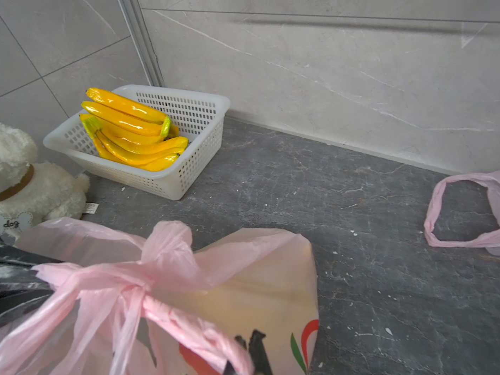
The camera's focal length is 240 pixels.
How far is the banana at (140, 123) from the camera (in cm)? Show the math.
Physical size ≈ 19.4 cm
Endpoints: (88, 112), (169, 129)
Size in the image = √((169 − 88)² + (129 − 112)²) = 83 px
Distance from the camera = focal length × physical size / size in the image = 240 × 19.4 / 83 = 56.1 cm
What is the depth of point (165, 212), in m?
0.48
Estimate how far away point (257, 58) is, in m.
0.55
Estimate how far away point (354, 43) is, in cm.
43.6
